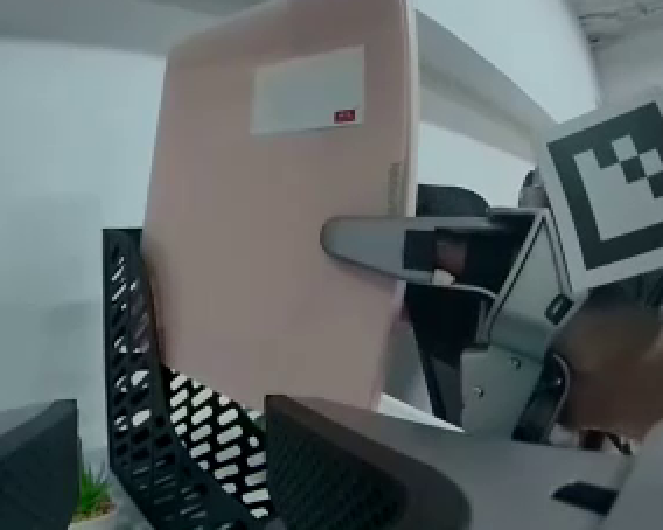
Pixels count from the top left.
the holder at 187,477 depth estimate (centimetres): 26.4
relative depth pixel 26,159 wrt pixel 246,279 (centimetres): 5.4
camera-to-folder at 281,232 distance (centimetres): 24.7
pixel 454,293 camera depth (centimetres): 20.5
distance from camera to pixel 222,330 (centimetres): 26.8
